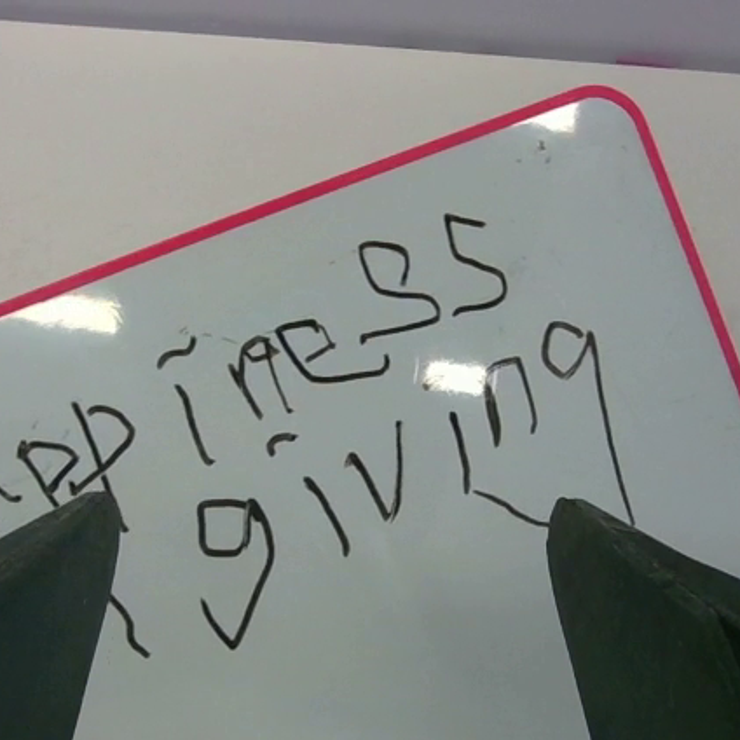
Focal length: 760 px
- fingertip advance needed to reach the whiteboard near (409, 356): 5.7 inches
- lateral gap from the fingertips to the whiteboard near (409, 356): right: 1.2 inches
